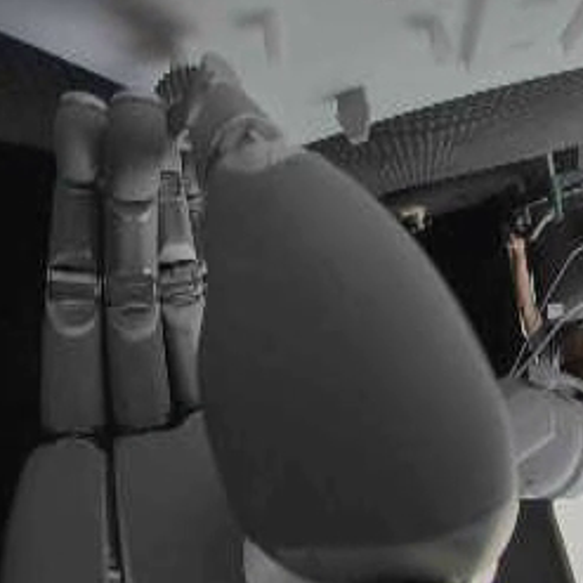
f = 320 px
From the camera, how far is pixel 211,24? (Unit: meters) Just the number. 0.100
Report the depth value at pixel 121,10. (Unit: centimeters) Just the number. 8.1
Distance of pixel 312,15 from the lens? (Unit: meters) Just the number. 0.104
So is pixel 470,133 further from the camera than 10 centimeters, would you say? yes
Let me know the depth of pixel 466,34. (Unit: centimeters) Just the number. 12.1
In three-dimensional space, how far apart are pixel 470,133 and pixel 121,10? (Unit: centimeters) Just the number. 34.6
